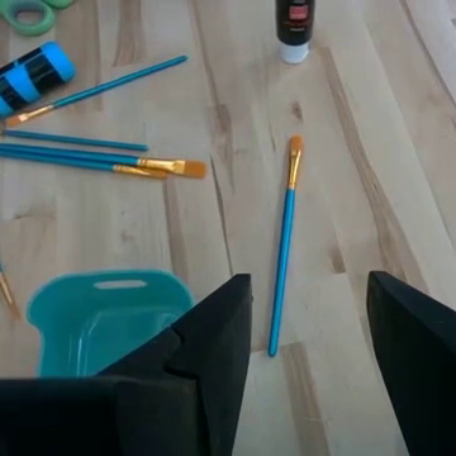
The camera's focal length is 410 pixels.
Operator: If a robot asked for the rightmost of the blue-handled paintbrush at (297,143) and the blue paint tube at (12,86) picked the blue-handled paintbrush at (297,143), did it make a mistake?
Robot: no
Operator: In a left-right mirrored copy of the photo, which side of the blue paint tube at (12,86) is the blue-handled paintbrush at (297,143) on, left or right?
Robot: left
